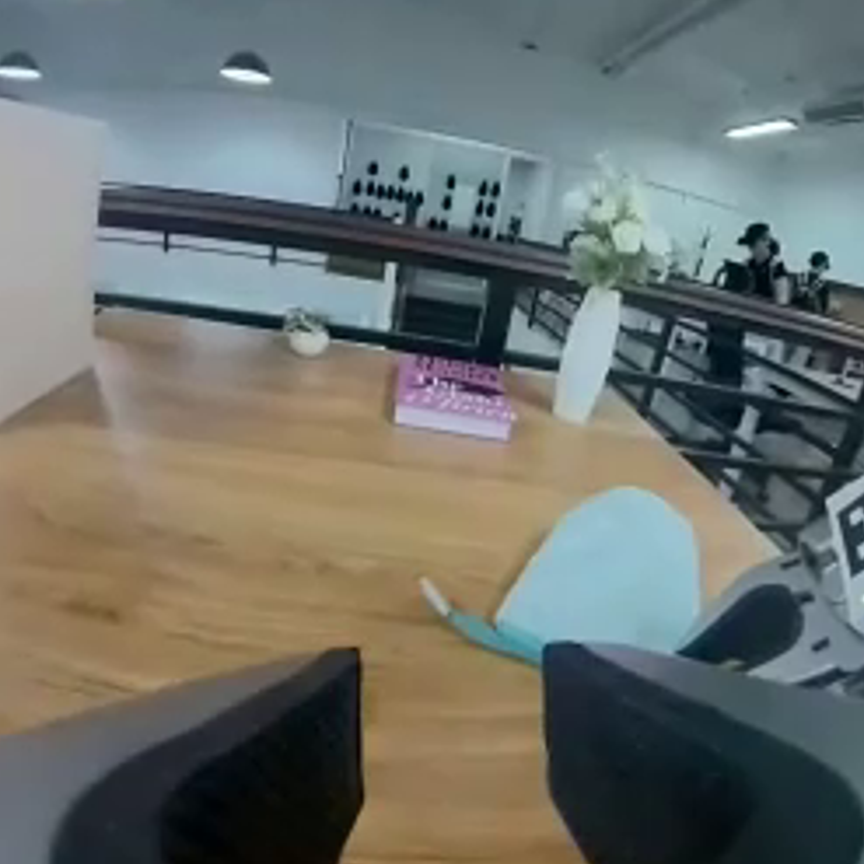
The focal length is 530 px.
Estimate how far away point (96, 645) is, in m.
0.269
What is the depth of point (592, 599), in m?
0.371
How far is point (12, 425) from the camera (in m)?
0.465
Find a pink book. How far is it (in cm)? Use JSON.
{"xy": [435, 397], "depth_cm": 70.6}
